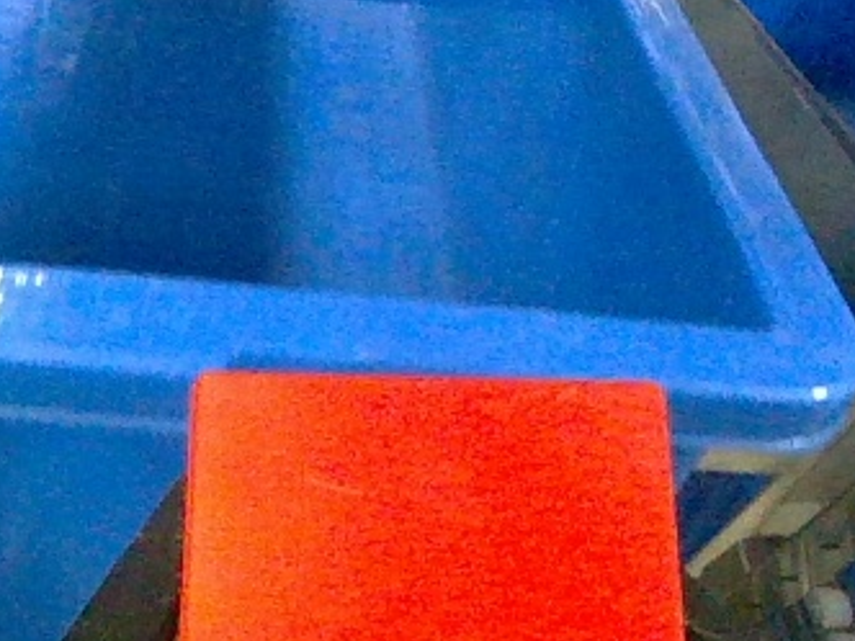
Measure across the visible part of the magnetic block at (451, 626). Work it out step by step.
Real span: about 3.5 cm
Endpoints: (178, 626), (683, 626)
Apparent span = 683 - 178 = 505 px
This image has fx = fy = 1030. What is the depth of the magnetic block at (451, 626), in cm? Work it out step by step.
Distance from the camera = focal length * real span / apparent span = 1030 * 3.5 / 505 = 7.1 cm
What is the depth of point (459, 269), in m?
0.446
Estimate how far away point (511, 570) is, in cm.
7.1
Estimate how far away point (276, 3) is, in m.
0.619
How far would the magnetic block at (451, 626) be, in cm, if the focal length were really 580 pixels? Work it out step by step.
Distance from the camera = focal length * real span / apparent span = 580 * 3.5 / 505 = 4.0 cm
